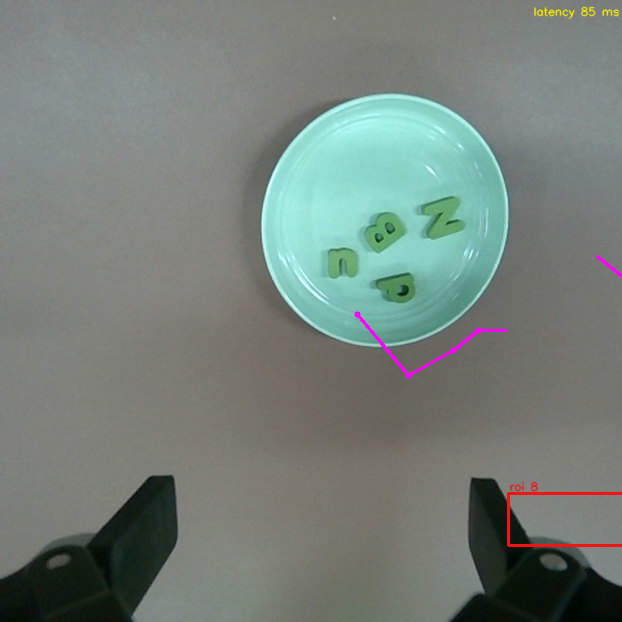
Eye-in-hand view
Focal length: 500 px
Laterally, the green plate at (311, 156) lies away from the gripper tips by 23 mm to the left.
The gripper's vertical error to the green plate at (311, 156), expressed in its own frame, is 166 mm up.
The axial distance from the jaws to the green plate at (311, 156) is 237 mm.
